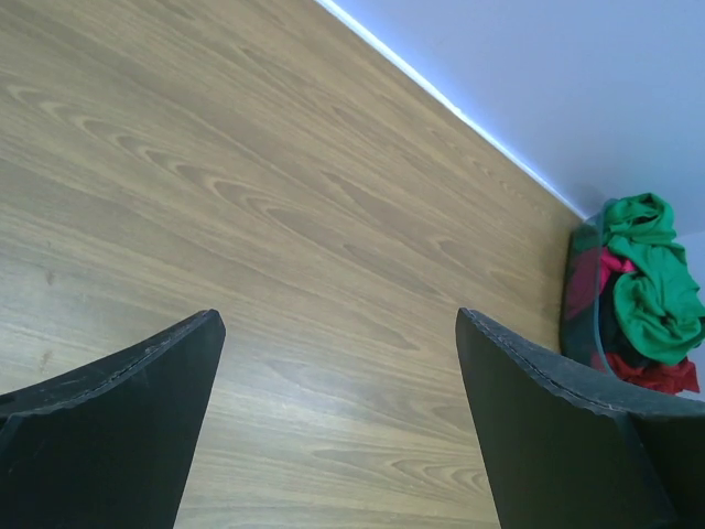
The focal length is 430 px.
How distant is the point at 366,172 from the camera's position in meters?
0.53

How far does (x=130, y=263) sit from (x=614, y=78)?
65.3 cm

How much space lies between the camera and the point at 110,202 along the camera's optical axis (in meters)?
0.35

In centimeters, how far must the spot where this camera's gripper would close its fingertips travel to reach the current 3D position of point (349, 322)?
31.2

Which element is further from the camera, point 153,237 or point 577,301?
point 577,301

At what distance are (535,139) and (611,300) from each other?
0.29 m

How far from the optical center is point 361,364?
0.46 m

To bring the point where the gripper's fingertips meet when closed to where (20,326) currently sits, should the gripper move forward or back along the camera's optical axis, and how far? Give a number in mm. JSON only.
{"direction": "forward", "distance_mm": 144}

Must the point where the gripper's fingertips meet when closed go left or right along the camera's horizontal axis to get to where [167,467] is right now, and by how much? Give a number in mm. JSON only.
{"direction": "left", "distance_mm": 42}

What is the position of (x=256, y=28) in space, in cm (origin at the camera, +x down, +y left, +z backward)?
(-27.2, 11.2, -48.0)

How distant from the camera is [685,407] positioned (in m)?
0.06

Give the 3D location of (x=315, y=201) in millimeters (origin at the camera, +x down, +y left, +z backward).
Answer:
(-76, 43, -471)

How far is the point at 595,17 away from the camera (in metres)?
0.53

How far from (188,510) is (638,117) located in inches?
30.14

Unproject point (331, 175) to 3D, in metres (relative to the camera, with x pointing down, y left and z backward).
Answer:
(-0.108, 0.028, -0.492)

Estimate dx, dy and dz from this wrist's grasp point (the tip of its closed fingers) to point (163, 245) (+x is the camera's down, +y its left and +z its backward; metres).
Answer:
(-0.038, 0.157, -0.215)

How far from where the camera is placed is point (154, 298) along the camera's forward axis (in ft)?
1.15

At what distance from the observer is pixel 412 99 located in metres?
0.62

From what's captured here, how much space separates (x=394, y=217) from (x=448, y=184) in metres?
0.13

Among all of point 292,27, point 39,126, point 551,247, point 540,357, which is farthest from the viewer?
point 551,247

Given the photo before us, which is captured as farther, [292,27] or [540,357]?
[292,27]

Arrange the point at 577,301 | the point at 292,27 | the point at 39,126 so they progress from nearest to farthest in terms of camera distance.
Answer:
the point at 39,126 → the point at 292,27 → the point at 577,301

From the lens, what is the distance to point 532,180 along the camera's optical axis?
0.77 meters

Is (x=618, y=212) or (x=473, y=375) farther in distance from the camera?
(x=618, y=212)

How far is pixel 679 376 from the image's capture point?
2.175 ft

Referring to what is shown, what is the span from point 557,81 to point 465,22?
165 millimetres

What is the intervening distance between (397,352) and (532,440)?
1.321ft
